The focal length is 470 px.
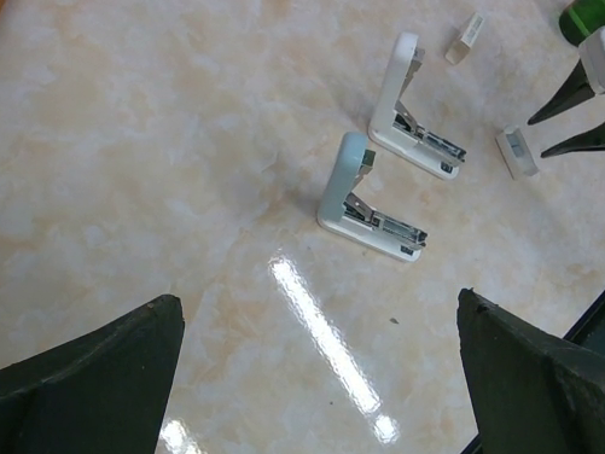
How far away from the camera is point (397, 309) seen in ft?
1.390

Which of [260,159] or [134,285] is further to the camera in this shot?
[260,159]

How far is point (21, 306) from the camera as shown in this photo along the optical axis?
315mm

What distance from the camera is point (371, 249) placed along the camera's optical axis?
43.1 cm

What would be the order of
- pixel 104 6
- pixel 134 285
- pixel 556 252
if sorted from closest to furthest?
pixel 134 285 < pixel 104 6 < pixel 556 252

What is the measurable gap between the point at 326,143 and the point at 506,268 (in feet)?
0.758

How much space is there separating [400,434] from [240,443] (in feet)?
0.455

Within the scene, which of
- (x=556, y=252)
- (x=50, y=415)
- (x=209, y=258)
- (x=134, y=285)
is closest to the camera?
(x=50, y=415)

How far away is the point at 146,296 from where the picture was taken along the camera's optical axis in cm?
34.6

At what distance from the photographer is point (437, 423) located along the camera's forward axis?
40.7cm

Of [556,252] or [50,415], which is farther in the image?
[556,252]

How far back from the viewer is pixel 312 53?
46.7 cm

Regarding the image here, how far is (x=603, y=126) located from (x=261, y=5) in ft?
1.076

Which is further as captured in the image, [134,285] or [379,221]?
[379,221]

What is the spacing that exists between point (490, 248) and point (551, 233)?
97 millimetres

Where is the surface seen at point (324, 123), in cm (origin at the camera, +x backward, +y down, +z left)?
(-44.9, -9.7, -2.1)

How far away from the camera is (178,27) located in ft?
1.372

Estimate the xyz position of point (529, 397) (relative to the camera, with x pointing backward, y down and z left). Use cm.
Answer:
(-9.2, 3.4, -4.6)

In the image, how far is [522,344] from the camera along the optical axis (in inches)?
3.79

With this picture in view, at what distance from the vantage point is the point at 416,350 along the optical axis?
419 millimetres

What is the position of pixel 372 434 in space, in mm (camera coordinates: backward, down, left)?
(-382, 172, -58)

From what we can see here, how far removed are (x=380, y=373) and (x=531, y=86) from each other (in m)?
0.417

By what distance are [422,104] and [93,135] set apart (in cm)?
32.5
